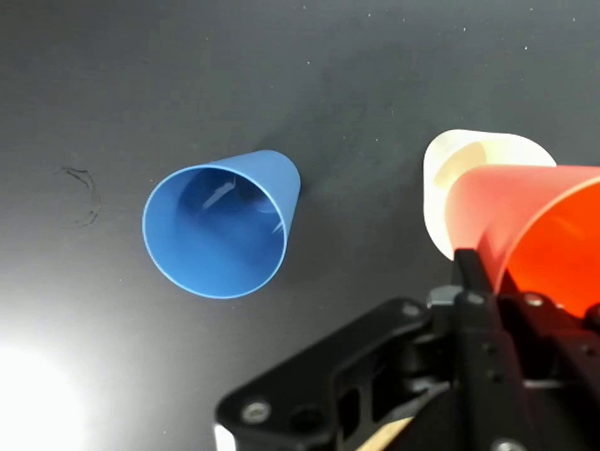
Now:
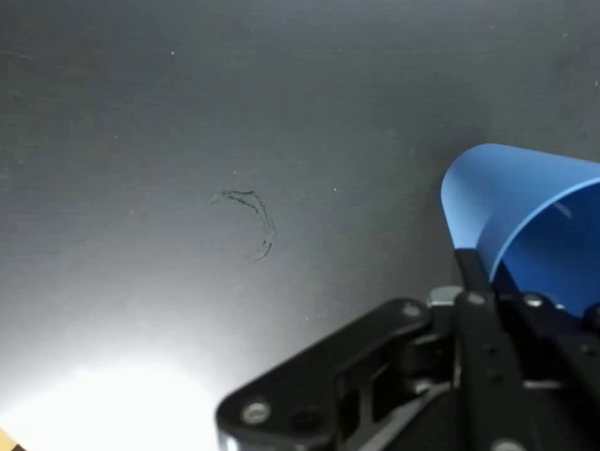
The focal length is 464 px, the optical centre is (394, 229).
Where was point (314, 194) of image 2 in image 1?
[134, 180]
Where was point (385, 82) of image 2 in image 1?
[194, 107]
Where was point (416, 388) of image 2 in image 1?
on the gripper
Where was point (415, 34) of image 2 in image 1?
[216, 78]
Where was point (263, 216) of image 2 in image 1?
[92, 191]
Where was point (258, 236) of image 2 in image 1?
[87, 206]
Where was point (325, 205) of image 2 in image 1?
[142, 190]
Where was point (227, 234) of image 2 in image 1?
[61, 200]
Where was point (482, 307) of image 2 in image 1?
on the gripper
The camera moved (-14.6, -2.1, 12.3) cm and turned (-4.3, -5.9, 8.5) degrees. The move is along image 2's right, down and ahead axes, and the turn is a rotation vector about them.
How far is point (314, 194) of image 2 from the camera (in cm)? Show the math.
In image 1: (134, 180)
Lens distortion: small
Corrected for the turn = (134, 180) rotated by (4.3, 5.9, -8.5) degrees = (185, 182)
Disparity in x = 185 - 314 = -129 px
Pixels from centre = 185 - 394 = -209 px
Depth = (focal length × move right - pixels from centre × move ahead) / disparity = (464 × (-14.6) - (-209) × 12.3) / (-129) = (-6774.4 - (-2570.7)) / (-129) = -4203.7 / (-129) = 32.6 cm
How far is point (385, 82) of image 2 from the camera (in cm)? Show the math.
In image 1: (194, 107)
Lens distortion: small
Corrected for the turn = (194, 107) rotated by (4.3, 5.9, -8.5) degrees = (227, 102)
Disparity in x = 227 - 385 = -158 px
Pixels from centre = 227 - 394 = -167 px
Depth = (focal length × move right - pixels from centre × move ahead) / disparity = (464 × (-14.6) - (-167) × 12.3) / (-158) = (-6774.4 - (-2054.1)) / (-158) = -4720.3 / (-158) = 29.9 cm
